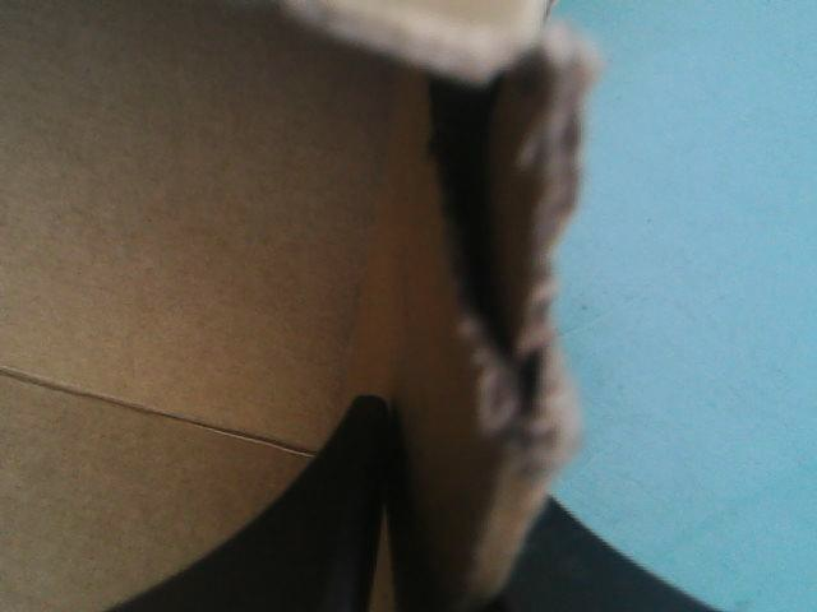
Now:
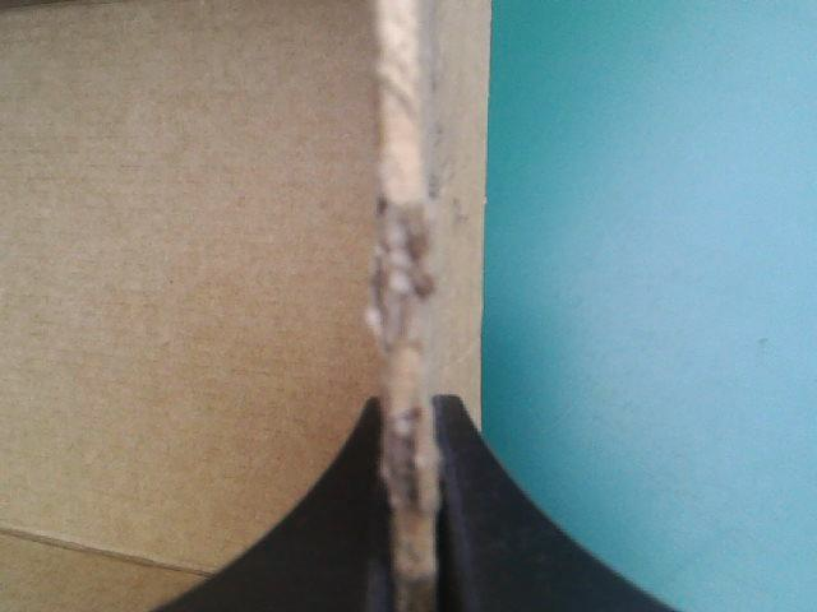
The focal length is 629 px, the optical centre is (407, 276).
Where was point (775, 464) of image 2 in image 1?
out of view
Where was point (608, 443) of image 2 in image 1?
[679, 335]
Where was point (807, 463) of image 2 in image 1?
out of view
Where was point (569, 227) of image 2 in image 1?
[699, 27]
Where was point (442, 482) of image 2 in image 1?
on the gripper
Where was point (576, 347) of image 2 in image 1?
[667, 205]
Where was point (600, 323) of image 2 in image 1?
[708, 177]
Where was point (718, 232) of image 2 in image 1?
out of view
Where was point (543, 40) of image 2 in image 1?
out of view
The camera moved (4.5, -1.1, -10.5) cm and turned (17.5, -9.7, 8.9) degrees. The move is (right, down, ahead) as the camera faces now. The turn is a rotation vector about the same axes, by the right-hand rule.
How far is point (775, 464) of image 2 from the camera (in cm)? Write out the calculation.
Match in image 1: out of view, so can't triangulate
Estimated depth ≈ 27.6 cm
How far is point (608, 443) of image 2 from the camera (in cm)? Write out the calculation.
Match in image 1: (679, 335)
Lens distortion: small
With the camera's turn undone = (679, 335) rotated by (-17.5, 9.7, -8.9) degrees = (867, 496)
Shift in x = 867 - 608 = 259 px
Pixels from centre = 867 - 407 = 460 px
Depth = (focal length × move right - pixels from centre × move ahead) / shift = (629 × 4.5 - 460 × (-10.5)) / 259 = (2830.5 - (-4830)) / 259 = 7660.5 / 259 = 29.6 cm
